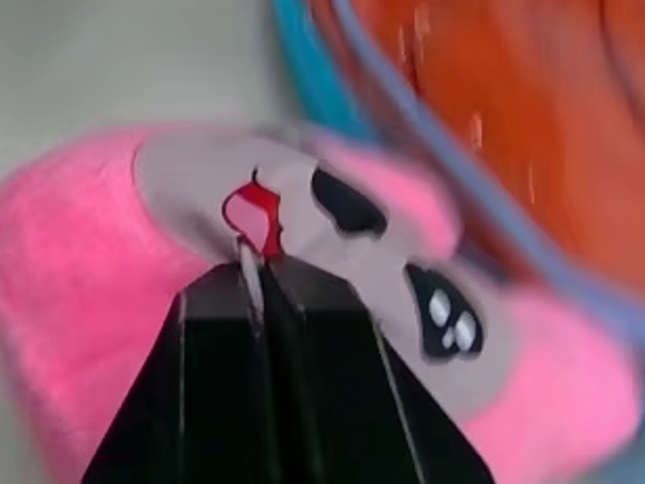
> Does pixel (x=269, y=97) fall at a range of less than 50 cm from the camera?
Yes.
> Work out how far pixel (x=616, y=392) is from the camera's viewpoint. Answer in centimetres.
Pixel (x=616, y=392) sits about 13.9 cm away.
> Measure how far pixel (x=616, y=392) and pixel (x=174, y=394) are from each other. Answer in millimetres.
Roughly 94 mm.
